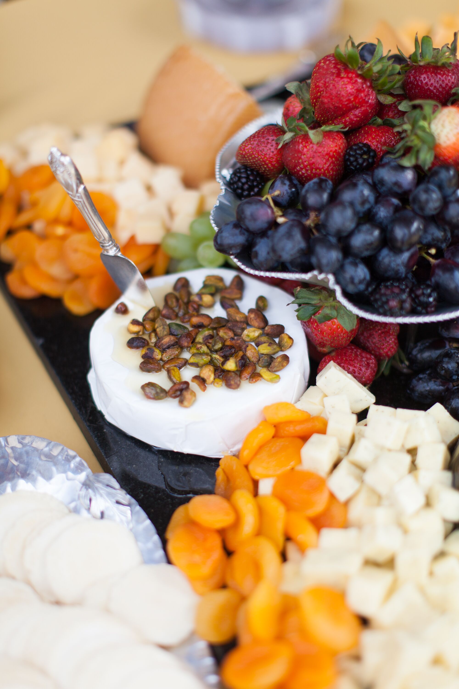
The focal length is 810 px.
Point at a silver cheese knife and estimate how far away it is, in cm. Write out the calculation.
Pixel: (101, 231)
Opposite edges: (51, 149), (145, 307)
Size in the image = √((145 − 51)² + (307 − 149)²) = 184 px
Real size ≈ 11.2 cm
Depth = focal length × real size / size in the image = 810 × 11.2 / 184 = 49.3 cm
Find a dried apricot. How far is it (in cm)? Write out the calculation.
Pixel: (329, 619)
Opposite edges: (307, 588), (350, 648)
Size in the image = √((350 − 307)² + (648 − 588)²) = 74 px
Real size ≈ 3.5 cm
Depth = focal length × real size / size in the image = 810 × 3.5 / 74 = 38.3 cm
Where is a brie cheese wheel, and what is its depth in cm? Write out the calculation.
Pixel: (212, 404)
Opposite edges: (92, 392), (307, 359)
Size in the image = √((307 − 92)² + (392 − 359)²) = 218 px
Real size ≈ 13.0 cm
Depth = focal length × real size / size in the image = 810 × 13.0 / 218 = 48.3 cm
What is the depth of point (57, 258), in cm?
59.9
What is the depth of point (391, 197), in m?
0.433
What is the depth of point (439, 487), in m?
0.425
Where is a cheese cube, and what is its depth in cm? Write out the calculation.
Pixel: (330, 566)
Opposite edges: (300, 568), (362, 563)
Size in the image = √((362 − 300)² + (568 − 563)²) = 62 px
Real size ≈ 3.1 cm
Depth = focal length × real size / size in the image = 810 × 3.1 / 62 = 40.5 cm
